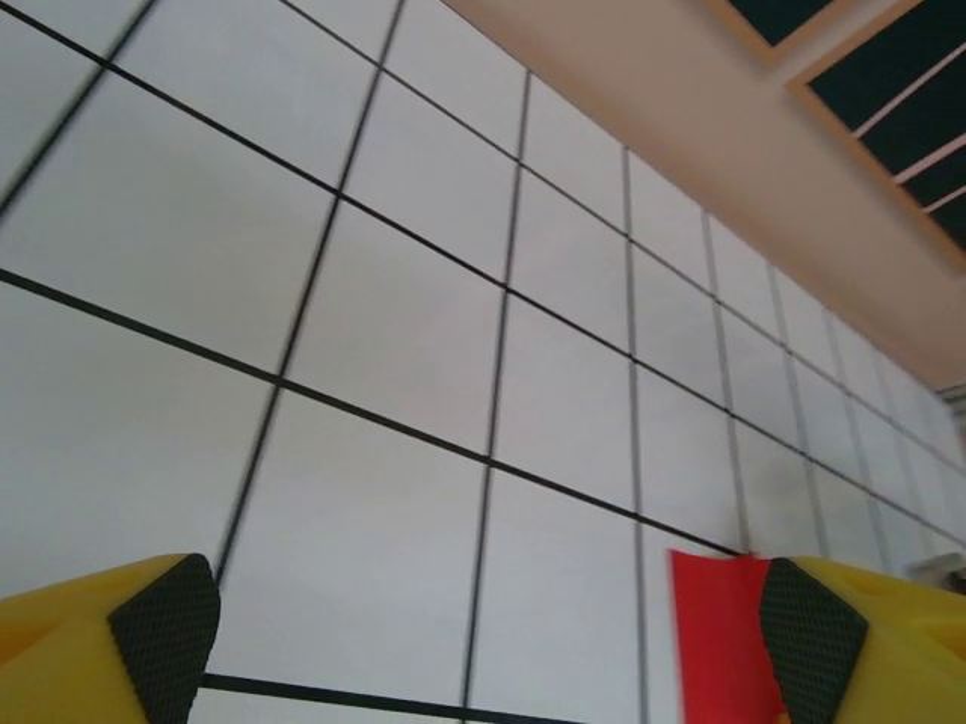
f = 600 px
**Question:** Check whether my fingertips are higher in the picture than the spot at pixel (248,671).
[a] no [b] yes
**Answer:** [b]

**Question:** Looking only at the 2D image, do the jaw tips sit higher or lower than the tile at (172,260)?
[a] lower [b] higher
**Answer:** [a]

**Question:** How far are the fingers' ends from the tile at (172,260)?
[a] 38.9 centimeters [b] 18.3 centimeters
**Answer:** [b]

